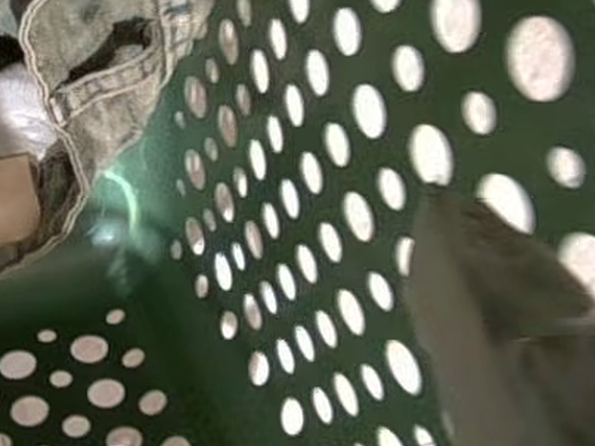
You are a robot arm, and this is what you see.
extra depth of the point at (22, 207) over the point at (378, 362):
5.0 cm
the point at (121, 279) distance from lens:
49.6 cm
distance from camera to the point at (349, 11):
29.1 cm
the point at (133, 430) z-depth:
43.5 cm
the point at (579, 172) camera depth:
22.4 cm
